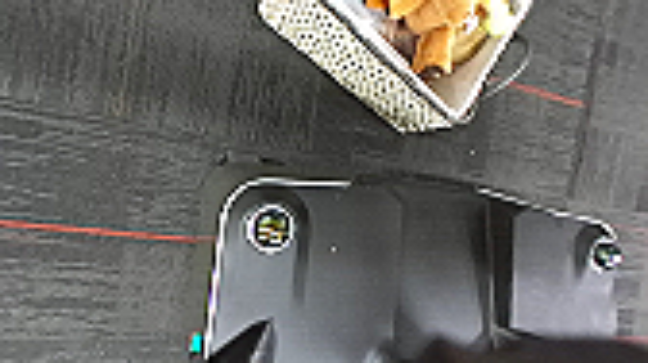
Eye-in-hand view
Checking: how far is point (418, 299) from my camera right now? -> 48.8 centimeters
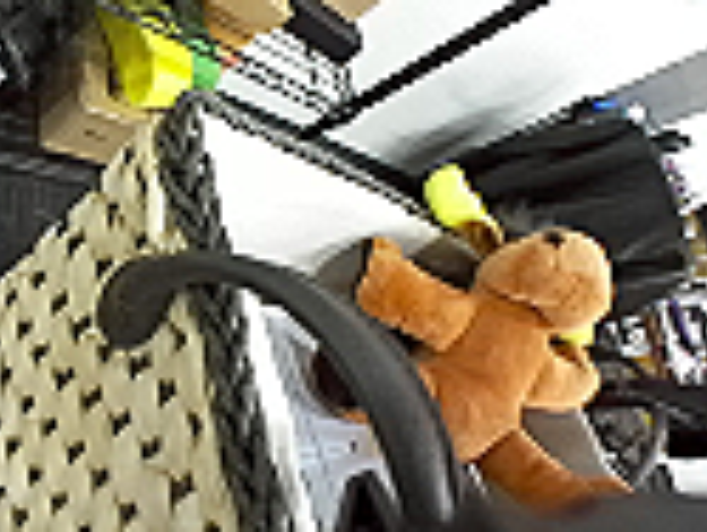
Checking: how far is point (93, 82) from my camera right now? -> 99.6 centimeters
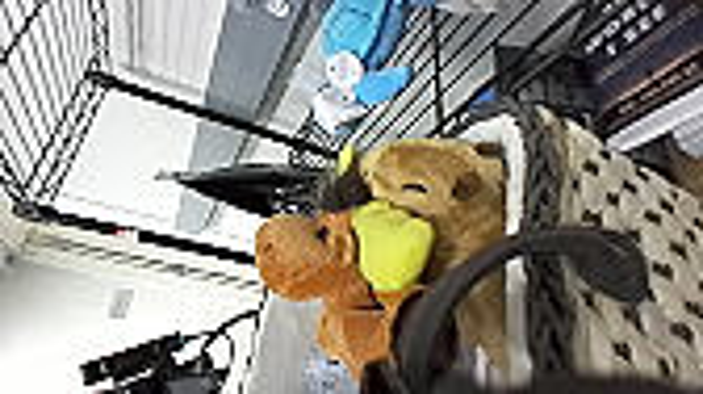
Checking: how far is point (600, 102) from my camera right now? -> 50.7 centimeters
